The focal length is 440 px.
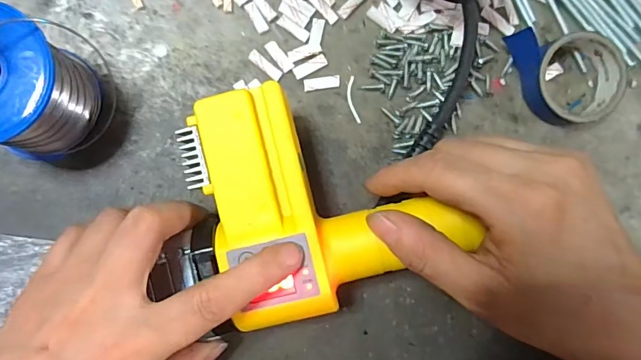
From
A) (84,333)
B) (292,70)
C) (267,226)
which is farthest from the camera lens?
(292,70)

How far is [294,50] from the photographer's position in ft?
0.859

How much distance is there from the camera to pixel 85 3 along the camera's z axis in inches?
9.83

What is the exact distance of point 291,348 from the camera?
25.4 centimetres

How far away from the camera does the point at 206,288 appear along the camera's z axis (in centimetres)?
18.0

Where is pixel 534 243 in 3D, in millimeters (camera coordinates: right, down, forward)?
(77, 23, 167)

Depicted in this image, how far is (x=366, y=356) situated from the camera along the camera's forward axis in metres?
0.258

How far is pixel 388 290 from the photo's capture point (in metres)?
0.264

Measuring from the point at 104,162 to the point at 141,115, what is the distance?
0.034 m

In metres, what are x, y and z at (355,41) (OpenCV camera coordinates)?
(0.021, -0.085, 0.270)

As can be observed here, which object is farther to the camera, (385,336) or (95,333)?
(385,336)

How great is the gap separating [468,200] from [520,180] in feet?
0.065

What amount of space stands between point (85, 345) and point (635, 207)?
1.014 feet

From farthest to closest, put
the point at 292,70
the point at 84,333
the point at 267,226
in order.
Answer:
the point at 292,70 > the point at 267,226 > the point at 84,333

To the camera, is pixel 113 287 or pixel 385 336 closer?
pixel 113 287

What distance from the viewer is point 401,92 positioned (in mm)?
269

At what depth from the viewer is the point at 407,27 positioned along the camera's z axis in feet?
0.882

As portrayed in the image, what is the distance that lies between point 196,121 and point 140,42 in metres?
0.085

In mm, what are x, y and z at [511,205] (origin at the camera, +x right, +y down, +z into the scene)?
(70, 9, 169)

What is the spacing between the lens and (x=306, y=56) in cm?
26.2

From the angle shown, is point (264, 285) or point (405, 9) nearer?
point (264, 285)

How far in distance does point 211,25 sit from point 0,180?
150 millimetres

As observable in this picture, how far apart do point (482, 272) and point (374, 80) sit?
13.2 cm
